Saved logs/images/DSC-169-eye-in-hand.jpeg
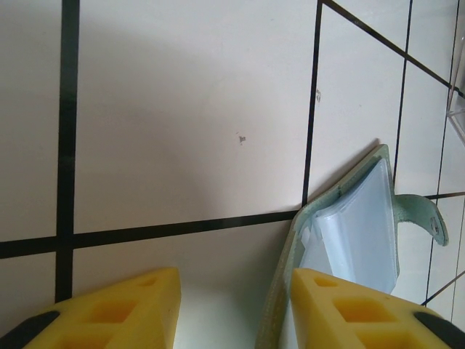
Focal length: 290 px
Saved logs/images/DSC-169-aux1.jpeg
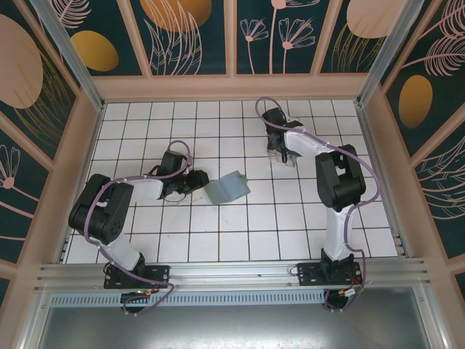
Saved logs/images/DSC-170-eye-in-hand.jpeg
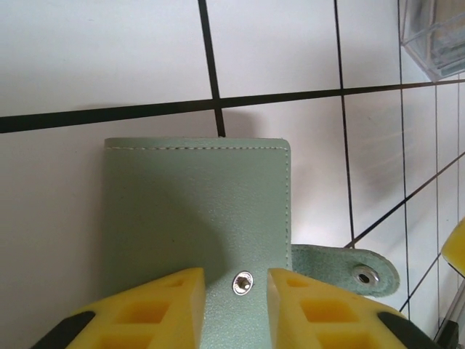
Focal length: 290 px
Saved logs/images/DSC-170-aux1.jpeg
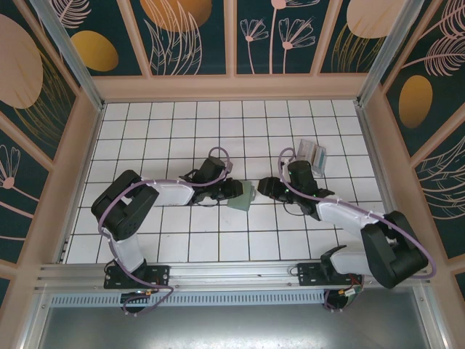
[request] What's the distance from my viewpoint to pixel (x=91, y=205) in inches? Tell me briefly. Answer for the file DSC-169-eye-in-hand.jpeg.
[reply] It's roughly 3.0 in from the lens.
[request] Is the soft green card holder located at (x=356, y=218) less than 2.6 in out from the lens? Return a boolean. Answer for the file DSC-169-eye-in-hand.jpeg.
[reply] false
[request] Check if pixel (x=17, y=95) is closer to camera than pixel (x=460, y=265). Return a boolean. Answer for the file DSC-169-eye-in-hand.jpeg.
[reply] true
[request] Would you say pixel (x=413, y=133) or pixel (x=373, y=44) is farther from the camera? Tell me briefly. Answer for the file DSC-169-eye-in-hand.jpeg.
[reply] Pixel (x=413, y=133) is further.
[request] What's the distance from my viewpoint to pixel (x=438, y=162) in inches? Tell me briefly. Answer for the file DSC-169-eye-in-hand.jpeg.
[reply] Its depth is about 10.0 in.
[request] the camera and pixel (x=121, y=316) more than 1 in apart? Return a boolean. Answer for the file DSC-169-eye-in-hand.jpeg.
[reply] true
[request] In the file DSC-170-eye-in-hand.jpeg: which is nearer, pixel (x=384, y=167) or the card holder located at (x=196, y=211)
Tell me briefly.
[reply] The card holder located at (x=196, y=211) is closer.
